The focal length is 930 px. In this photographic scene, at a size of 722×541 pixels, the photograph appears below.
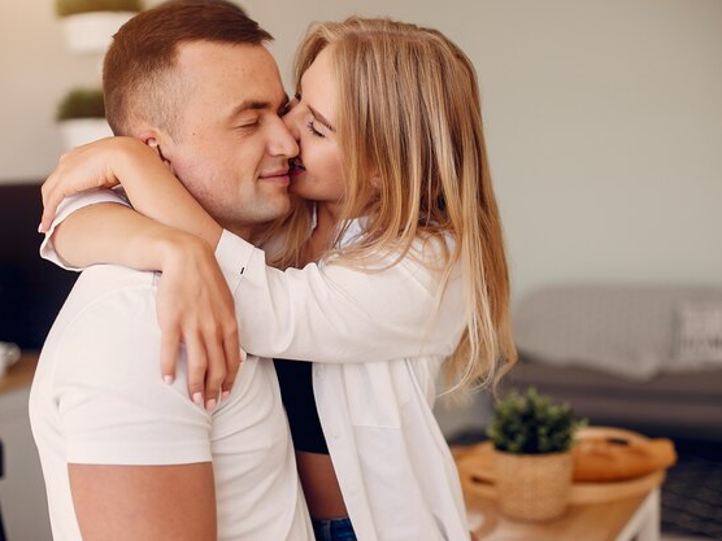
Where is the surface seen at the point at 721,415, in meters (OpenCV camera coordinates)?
(1.84, 0.74, 4.73)

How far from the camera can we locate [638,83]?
18.9 ft

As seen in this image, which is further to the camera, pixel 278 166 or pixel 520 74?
pixel 520 74

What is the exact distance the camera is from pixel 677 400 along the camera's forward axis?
4834 millimetres

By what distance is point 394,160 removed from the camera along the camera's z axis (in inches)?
56.9

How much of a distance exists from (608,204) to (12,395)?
3.97 meters

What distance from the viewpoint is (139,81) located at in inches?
51.5

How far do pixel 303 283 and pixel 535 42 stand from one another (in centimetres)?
512

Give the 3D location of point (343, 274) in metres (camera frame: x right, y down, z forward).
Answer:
(-0.02, 0.01, 1.29)

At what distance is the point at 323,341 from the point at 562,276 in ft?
16.3

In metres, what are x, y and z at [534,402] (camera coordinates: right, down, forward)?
(0.44, 0.34, 2.37)

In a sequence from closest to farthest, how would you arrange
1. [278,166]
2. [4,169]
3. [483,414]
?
[278,166] < [4,169] < [483,414]

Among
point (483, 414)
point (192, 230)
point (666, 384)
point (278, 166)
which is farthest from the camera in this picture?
point (483, 414)

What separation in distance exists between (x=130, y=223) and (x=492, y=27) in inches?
210

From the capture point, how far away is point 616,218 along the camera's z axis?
5850mm

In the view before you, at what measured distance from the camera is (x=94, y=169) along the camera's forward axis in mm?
1194

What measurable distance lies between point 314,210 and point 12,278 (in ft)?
7.84

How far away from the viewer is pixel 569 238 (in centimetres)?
598

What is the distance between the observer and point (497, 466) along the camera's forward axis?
231 centimetres

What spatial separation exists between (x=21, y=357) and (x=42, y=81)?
3.83ft

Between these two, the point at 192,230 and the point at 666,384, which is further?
the point at 666,384

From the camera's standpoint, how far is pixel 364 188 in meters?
1.47

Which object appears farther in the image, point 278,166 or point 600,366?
point 600,366
